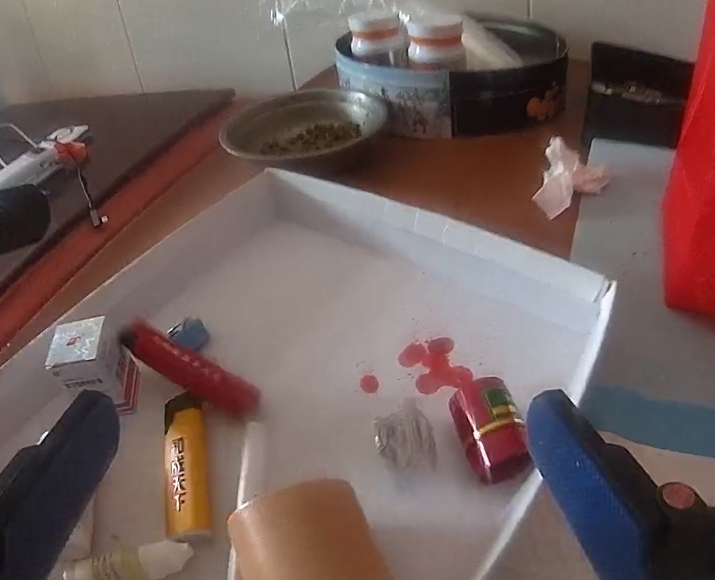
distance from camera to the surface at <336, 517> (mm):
158
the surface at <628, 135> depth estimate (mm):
365
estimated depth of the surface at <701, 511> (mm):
63
